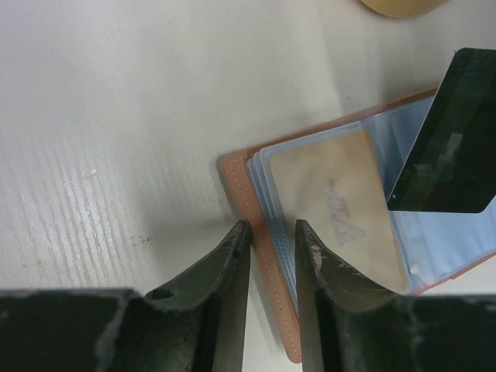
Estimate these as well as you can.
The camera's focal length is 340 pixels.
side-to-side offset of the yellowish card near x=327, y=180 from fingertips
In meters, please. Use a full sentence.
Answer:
The left/right displacement of the yellowish card near x=327, y=180 relative to the tool tip is 0.026 m to the right.
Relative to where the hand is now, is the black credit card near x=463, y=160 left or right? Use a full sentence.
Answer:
From the hand's current position, the black credit card near x=463, y=160 is to the right.
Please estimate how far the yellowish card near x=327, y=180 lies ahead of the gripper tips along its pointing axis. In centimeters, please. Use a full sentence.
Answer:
Ignoring sideways offset, the yellowish card near x=327, y=180 is ahead of the fingertips along the gripper's pointing direction by 2.1 cm.
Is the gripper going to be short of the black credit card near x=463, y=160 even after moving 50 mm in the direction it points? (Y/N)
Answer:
N
